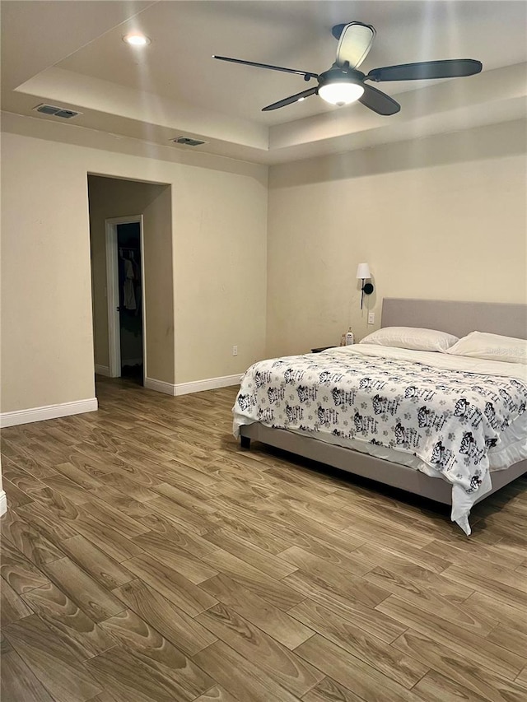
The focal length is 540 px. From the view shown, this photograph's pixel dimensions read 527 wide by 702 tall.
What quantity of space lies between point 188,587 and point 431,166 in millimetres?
4214

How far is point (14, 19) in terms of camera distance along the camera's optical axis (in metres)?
2.69

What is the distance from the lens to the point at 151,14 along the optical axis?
121 inches

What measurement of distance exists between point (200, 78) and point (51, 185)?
1622 mm

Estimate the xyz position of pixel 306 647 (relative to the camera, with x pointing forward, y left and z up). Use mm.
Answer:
(2012, -162, -1112)

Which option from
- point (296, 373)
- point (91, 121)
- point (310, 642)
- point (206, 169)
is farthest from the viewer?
point (206, 169)

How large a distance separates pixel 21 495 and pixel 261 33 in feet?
10.6

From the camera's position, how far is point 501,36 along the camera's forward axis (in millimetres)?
3414

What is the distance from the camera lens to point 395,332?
4.84 metres

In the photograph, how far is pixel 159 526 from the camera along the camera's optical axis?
9.64 feet

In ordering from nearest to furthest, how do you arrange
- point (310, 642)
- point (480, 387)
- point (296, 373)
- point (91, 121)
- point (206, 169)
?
point (310, 642)
point (480, 387)
point (296, 373)
point (91, 121)
point (206, 169)

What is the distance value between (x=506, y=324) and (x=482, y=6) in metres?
2.39

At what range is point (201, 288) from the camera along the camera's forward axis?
597 cm

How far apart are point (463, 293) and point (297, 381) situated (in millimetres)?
2013

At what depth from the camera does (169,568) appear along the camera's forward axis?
8.30 feet

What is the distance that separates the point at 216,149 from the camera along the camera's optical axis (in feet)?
18.2

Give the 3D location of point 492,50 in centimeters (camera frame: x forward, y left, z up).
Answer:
(363, -155, 204)

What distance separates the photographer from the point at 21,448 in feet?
13.5

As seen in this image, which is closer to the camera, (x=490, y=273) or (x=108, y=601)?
(x=108, y=601)

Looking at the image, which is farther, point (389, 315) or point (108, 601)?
point (389, 315)

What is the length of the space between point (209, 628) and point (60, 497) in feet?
5.16

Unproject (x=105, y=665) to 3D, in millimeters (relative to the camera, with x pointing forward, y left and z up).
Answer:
(1903, 560, -1116)

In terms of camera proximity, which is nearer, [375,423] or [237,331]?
[375,423]
